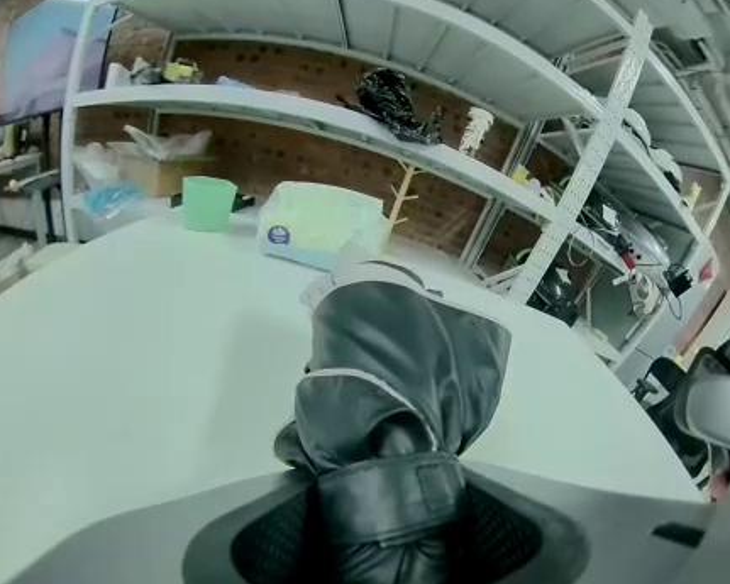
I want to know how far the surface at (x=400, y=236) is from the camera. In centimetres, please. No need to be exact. 150 centimetres
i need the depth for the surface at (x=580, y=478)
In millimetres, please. 125 millimetres
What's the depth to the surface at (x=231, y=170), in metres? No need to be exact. 1.34 metres
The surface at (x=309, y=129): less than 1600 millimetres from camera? Yes
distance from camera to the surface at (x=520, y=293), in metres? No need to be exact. 0.93 metres
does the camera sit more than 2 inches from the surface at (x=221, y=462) Yes
